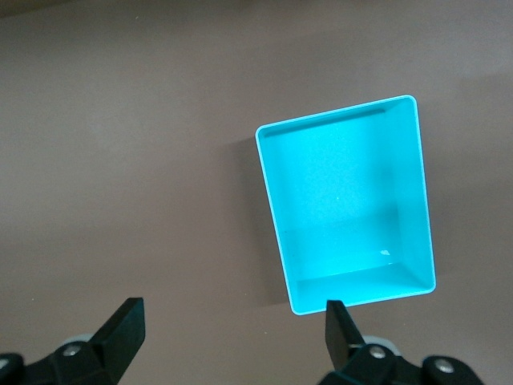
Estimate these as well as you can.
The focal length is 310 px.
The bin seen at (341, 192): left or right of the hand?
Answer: Right
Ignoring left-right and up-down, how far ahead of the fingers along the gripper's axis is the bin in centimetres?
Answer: About 42 cm
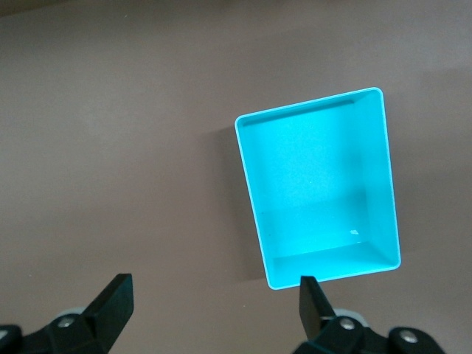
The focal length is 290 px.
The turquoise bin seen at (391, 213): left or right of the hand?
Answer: Right
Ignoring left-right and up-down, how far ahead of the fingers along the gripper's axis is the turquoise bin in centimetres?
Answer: About 32 cm
